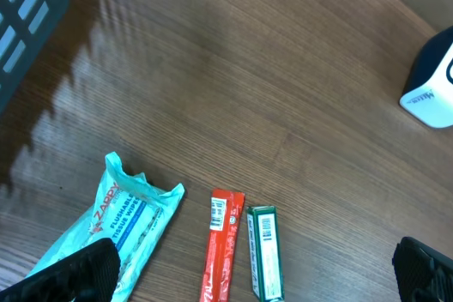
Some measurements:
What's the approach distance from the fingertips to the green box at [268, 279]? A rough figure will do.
The green box at [268, 279]: 12 centimeters.
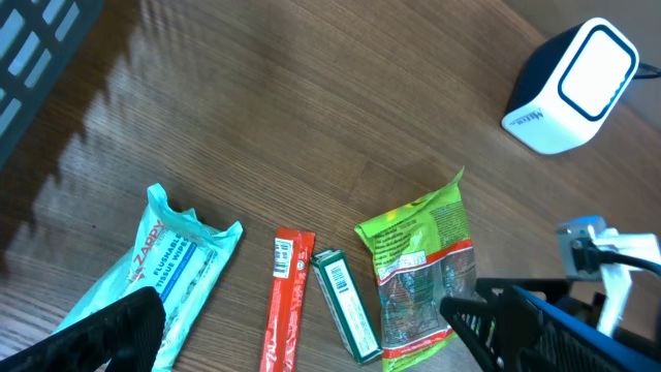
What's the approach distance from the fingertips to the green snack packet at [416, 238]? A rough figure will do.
The green snack packet at [416, 238]: 18 centimeters.
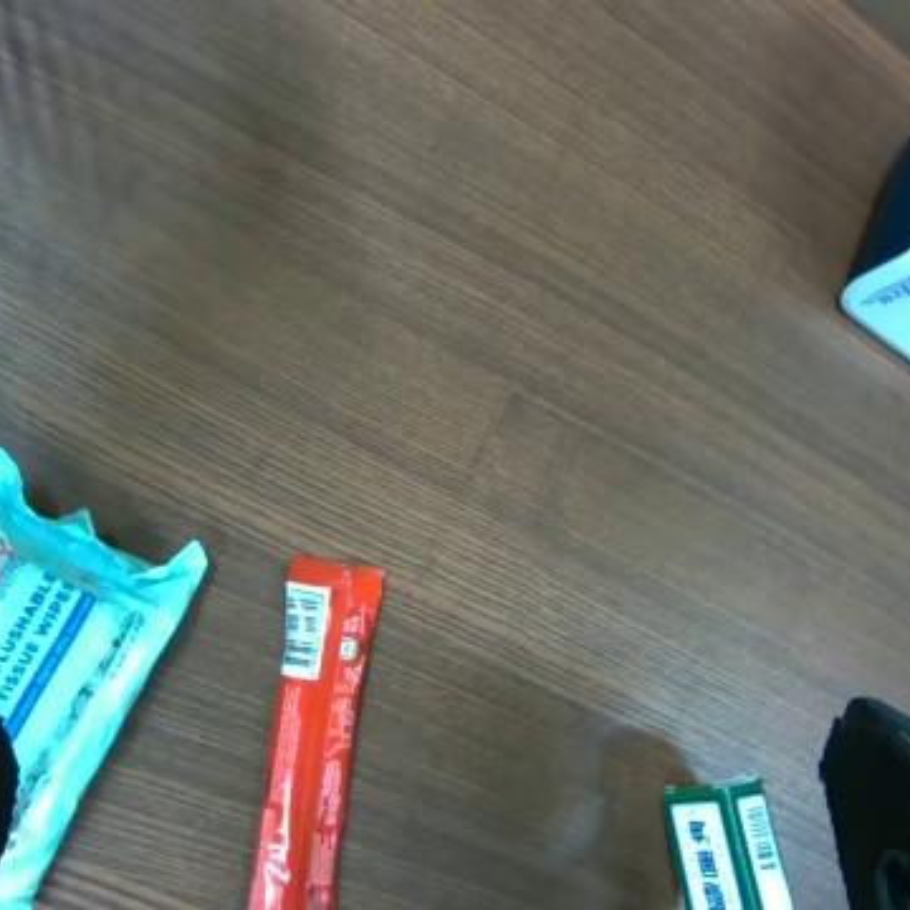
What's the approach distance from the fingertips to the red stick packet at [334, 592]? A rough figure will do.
The red stick packet at [334, 592]: 17 centimeters.
